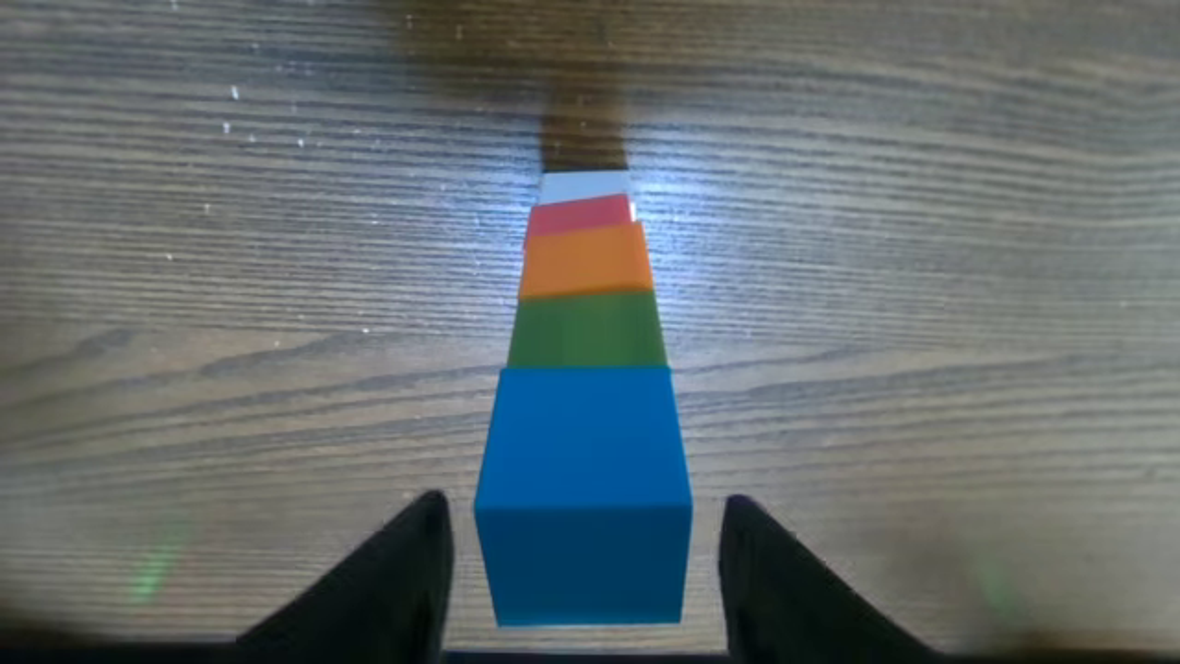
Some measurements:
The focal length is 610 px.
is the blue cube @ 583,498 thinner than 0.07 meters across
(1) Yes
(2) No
1

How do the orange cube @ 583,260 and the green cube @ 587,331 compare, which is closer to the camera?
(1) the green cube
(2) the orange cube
1

